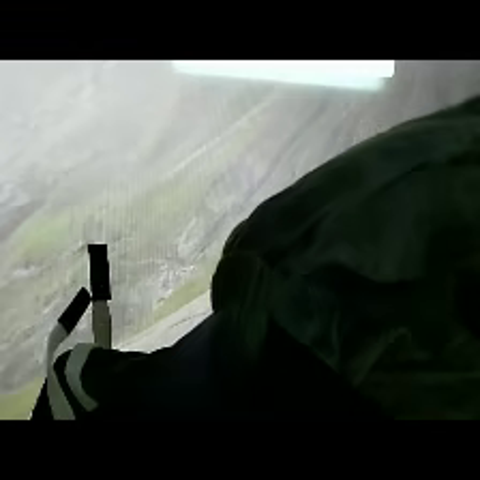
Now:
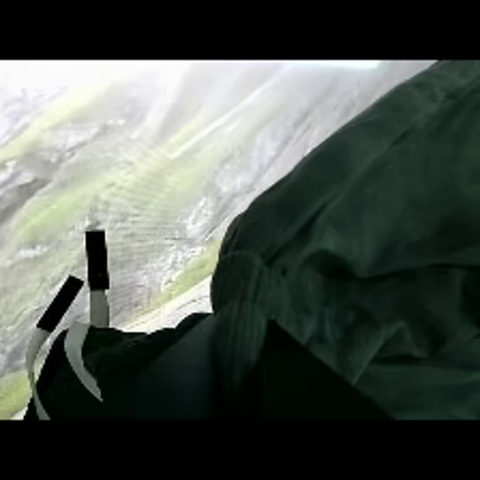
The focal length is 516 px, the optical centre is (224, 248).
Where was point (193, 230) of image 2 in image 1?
[185, 249]
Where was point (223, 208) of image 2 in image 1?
[214, 228]
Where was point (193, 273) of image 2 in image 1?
[185, 292]
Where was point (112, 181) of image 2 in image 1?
[105, 202]
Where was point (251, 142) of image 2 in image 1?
[241, 164]
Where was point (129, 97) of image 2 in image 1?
[122, 122]
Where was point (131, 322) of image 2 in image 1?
[125, 341]
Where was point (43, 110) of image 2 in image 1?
[39, 135]
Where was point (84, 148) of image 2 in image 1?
[78, 171]
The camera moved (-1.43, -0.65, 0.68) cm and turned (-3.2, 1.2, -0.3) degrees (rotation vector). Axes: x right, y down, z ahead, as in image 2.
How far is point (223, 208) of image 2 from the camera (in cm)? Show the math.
Same point in image 1: (214, 228)
Lens distortion: small
With the camera's turn undone = (214, 228) rotated by (3.2, -1.2, 0.3) degrees = (203, 199)
Disparity in x = 203 − 223 = -20 px
Pixels from centre = 203 − 224 = -21 px
Depth = (focal length × move right − pixels from centre × move ahead) ÷ disparity = (516 × (-1.43) − (-21) × 0.68) ÷ (-20) = (-737.88 − (-14.28)) ÷ (-20) = -723.6 ÷ (-20) = 36.2 cm
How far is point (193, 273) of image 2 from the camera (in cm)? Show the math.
Same point in image 1: (185, 292)
Lens distortion: small
With the camera's turn undone = (185, 292) rotated by (3.2, -1.2, 0.3) degrees = (174, 263)
Disparity in x = 174 − 193 = -19 px
Pixels from centre = 174 − 224 = -50 px
Depth = (focal length × move right − pixels from centre × move ahead) ÷ disparity = (516 × (-1.43) − (-50) × 0.68) ÷ (-19) = (-737.88 − (-34)) ÷ (-19) = -703.88 ÷ (-19) = 37.0 cm
